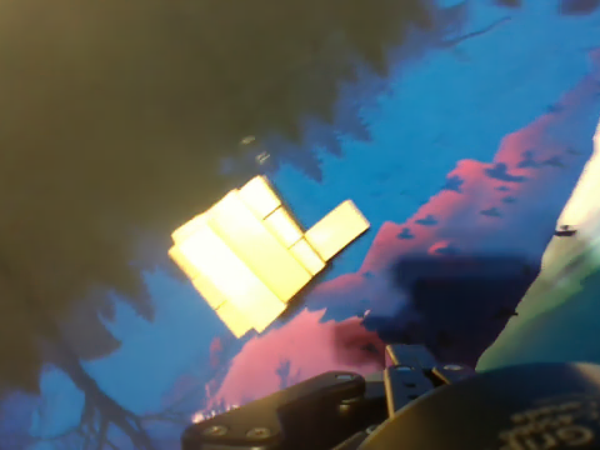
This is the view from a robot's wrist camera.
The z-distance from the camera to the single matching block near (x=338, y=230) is 40.1 centimetres.
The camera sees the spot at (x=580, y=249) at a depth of 43.9 centimetres.
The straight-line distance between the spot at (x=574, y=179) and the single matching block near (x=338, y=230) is 19.3 centimetres.
